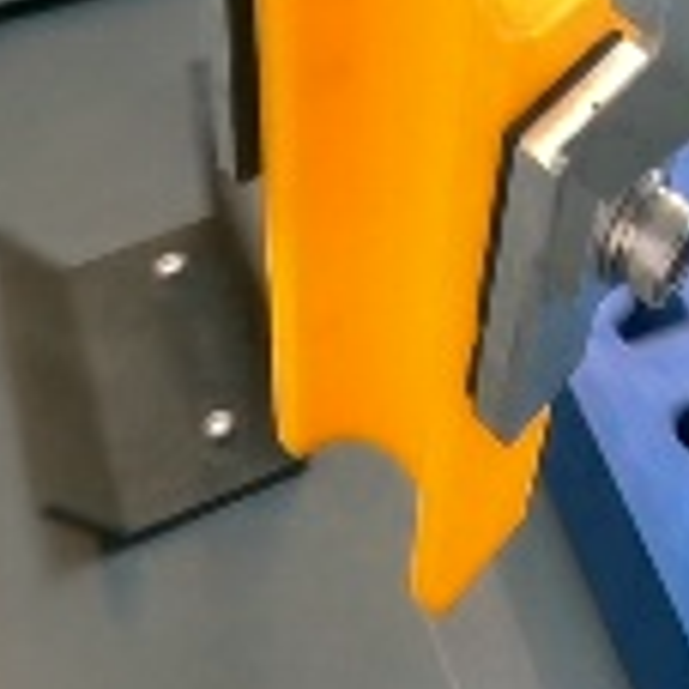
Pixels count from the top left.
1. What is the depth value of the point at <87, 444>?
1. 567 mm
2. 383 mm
2. 383 mm
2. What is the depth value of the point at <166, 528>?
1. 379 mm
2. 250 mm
1. 379 mm
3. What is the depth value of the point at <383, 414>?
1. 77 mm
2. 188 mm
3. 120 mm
2. 188 mm
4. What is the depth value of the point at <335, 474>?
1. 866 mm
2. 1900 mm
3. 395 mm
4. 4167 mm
3. 395 mm
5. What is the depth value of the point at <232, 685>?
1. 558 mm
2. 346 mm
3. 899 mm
2. 346 mm
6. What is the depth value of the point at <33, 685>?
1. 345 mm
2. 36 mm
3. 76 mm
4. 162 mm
1. 345 mm
